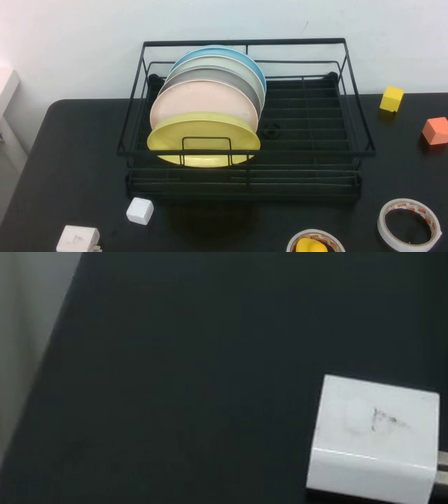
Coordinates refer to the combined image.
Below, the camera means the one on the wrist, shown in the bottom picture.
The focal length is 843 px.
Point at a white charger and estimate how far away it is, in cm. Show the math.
Position in the image: (374, 438)
Edges: (384, 500), (403, 389)
Apparent size = √((403 − 384)² + (500 − 389)²) = 113 px
Actual size ≈ 4.9 cm
Depth = focal length × actual size / apparent size = 843 × 4.9 / 113 = 36.6 cm
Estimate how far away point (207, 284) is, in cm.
47.1
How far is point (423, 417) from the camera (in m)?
0.37
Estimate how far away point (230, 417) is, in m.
0.40
